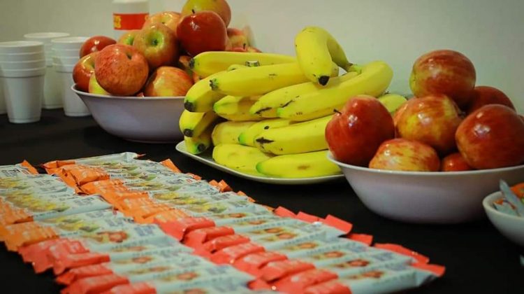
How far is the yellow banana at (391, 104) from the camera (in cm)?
126.1
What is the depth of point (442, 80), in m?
1.065
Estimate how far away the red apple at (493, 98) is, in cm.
109.5
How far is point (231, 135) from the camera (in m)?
1.335
